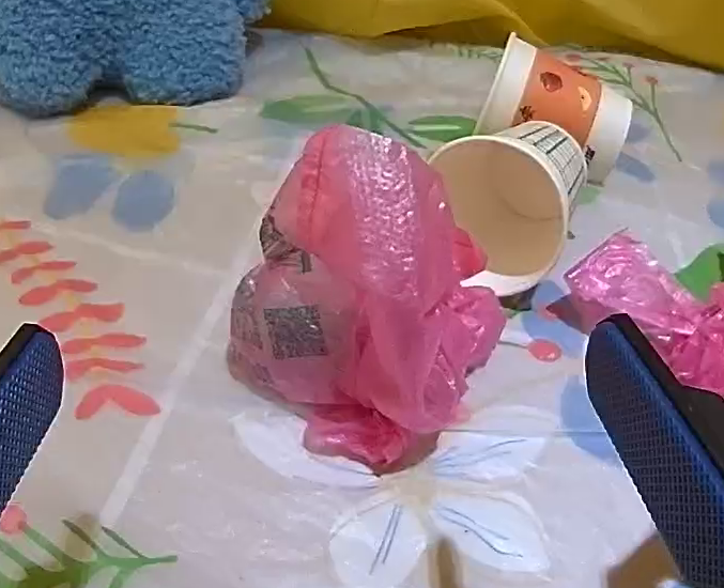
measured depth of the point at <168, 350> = 23.4 cm
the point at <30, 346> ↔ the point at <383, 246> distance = 9.6 cm
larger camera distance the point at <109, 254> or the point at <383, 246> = the point at <109, 254>
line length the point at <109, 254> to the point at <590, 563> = 22.3 cm
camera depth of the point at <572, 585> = 18.4 cm
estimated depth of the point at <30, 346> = 10.1 cm
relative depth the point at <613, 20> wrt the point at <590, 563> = 27.5 cm
